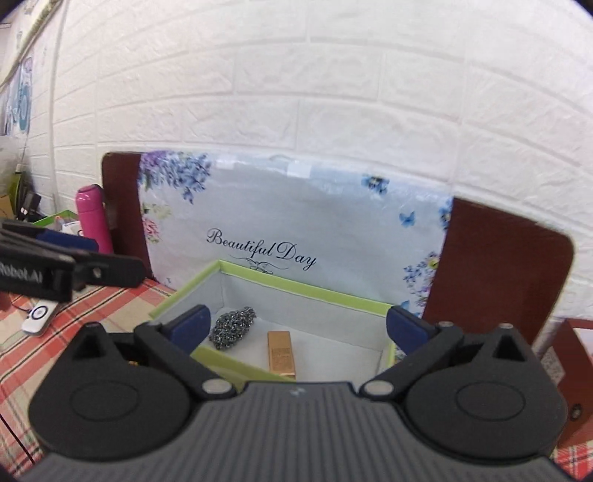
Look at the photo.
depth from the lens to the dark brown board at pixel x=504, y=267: 27.1 cm
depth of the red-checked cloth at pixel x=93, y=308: 38.9 cm
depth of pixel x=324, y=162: 33.2 cm
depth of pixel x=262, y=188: 34.9 cm
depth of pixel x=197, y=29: 31.6 cm
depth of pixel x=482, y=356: 6.0 cm
